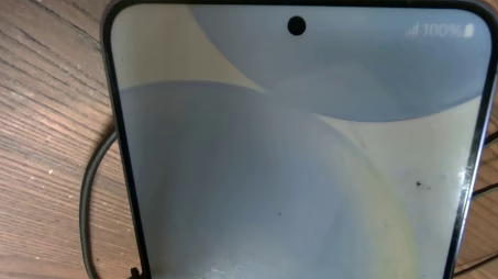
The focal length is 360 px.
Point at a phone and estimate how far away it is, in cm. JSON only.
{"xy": [302, 102], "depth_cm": 6.8}
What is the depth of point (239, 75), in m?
0.067
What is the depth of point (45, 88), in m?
0.150
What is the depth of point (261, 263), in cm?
8.4
